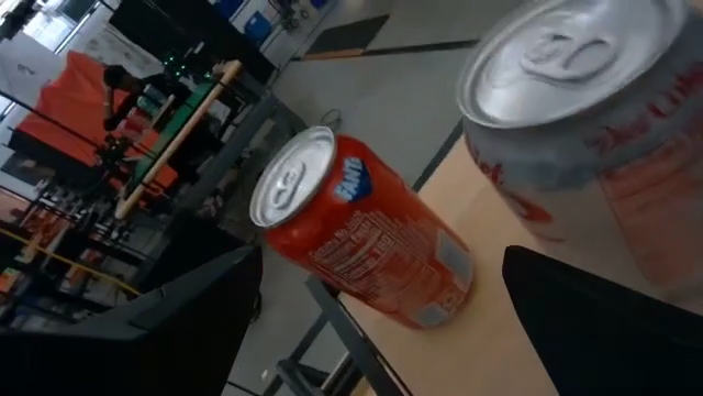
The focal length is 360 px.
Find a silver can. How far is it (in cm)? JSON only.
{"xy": [594, 143], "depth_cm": 9.2}
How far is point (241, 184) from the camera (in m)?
2.88
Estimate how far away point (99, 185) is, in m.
2.57
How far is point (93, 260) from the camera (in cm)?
261.6
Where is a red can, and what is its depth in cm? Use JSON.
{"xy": [363, 242], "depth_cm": 15.0}
